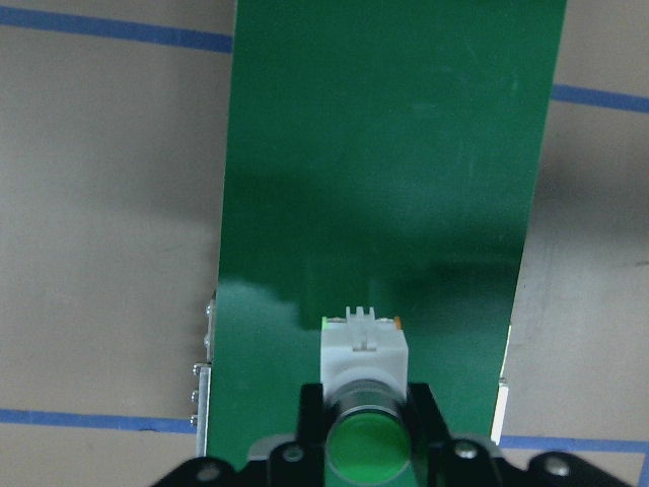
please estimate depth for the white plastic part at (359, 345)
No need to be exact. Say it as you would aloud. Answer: sixteen centimetres
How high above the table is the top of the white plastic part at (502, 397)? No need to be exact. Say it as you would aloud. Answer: seven centimetres
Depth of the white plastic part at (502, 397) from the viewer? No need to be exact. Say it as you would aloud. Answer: twenty-five centimetres
